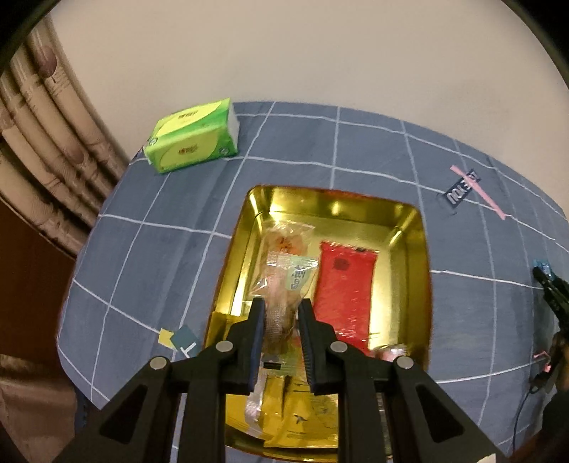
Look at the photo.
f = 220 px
distance camera to the gold metal tin near (416, 256) (inches) = 7
distance camera to the red foil packet near (343, 289) (inches) = 7
distance camera to the point at (229, 315) (inches) = 7
distance camera to the point at (271, 279) (inches) = 5
distance camera to the point at (376, 264) (inches) = 8
